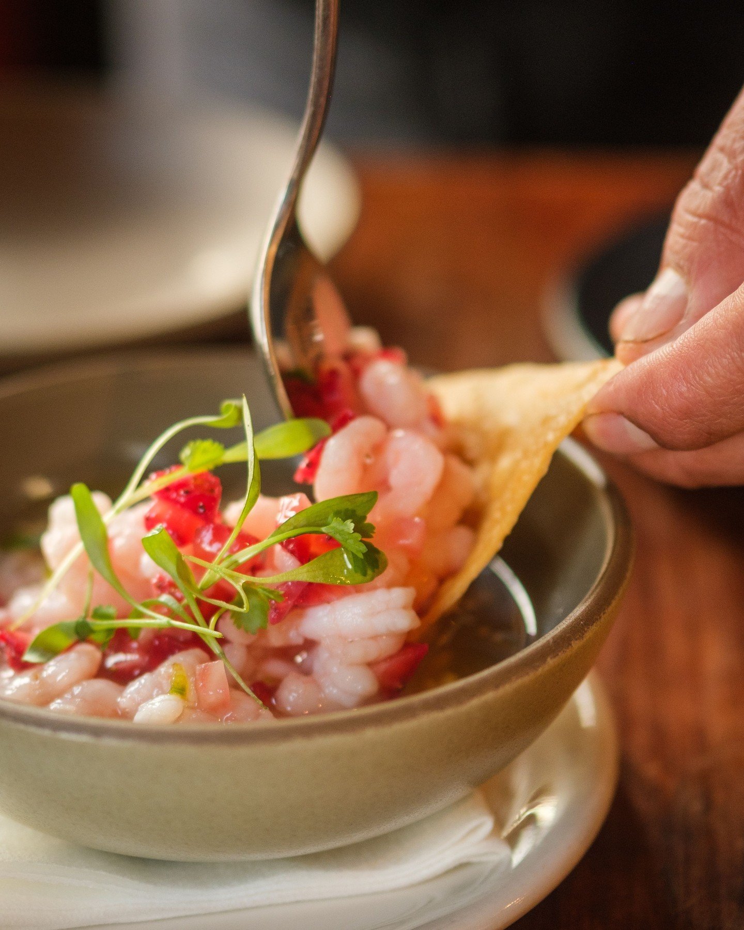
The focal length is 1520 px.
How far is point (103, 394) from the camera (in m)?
0.349
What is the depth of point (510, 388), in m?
0.320
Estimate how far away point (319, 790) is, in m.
0.229
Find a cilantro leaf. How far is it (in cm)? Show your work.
Position in the image: (338, 568)
Opposite edges: (263, 579), (387, 561)
Span in the image = √((387 - 263)² + (579 - 561)²) = 125 px
Real span ≈ 2.1 cm
Distance from the camera = focal length × real span / span in the image = 1520 × 2.1 / 125 = 25.5 cm
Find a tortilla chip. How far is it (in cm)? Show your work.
Position in the image: (510, 443)
Opposite edges: (424, 625), (543, 365)
Span in the image = √((543 - 424)² + (625 - 365)²) = 286 px
Real span ≈ 5.7 cm
Distance from the camera = focal length × real span / span in the image = 1520 × 5.7 / 286 = 30.3 cm
